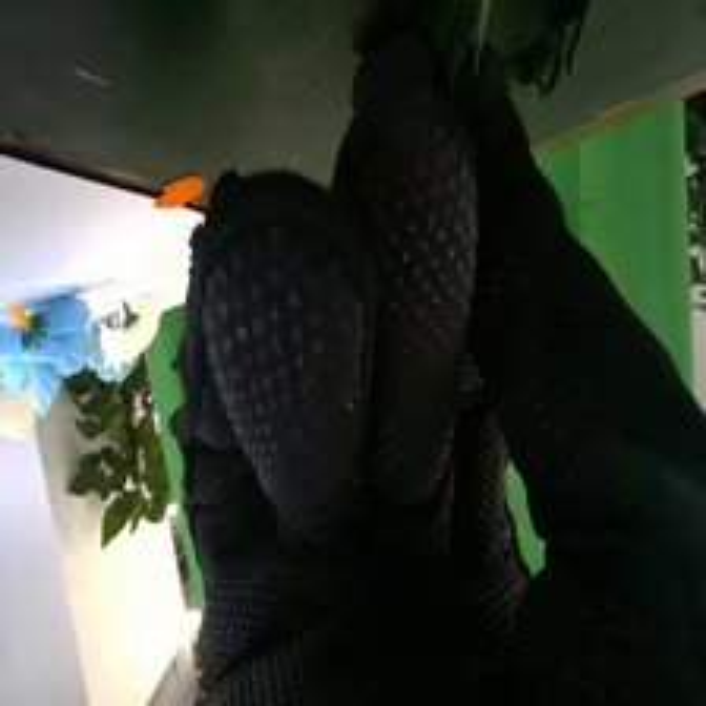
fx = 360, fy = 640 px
What's the camera depth reading for the point at x=42, y=578 (feet)?

I'd estimate 7.7 feet.

What's the camera depth reading for the point at x=676, y=228 (feet)?

I'd estimate 3.7 feet.

What's the camera depth reading for the point at x=118, y=650 (feet)?

I'd estimate 8.8 feet.

What's the camera depth reading for the point at x=96, y=452 (feet)?

I'd estimate 8.5 feet.

What's the camera depth reading for the point at x=581, y=200 (feet)?

I'd estimate 3.8 feet.

